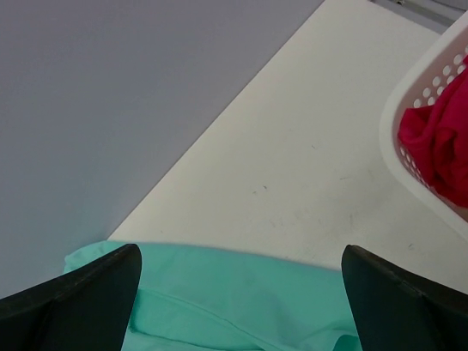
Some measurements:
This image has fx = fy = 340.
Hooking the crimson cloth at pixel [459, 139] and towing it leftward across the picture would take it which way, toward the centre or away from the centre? Toward the centre
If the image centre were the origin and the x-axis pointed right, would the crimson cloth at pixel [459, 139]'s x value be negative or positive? Positive
